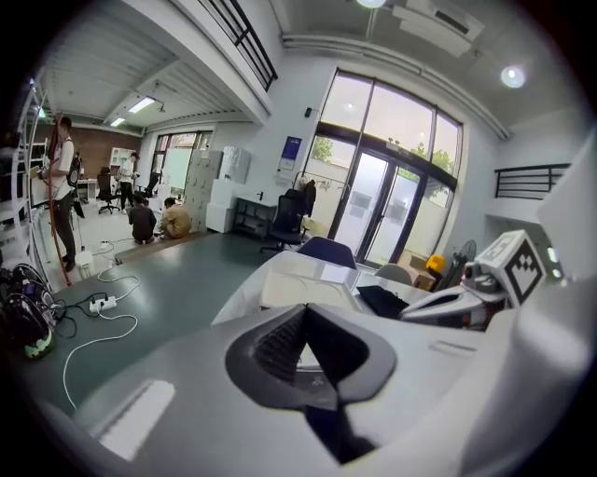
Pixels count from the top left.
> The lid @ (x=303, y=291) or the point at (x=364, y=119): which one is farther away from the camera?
The point at (x=364, y=119), it's more distant.
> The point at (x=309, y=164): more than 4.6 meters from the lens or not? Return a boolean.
False
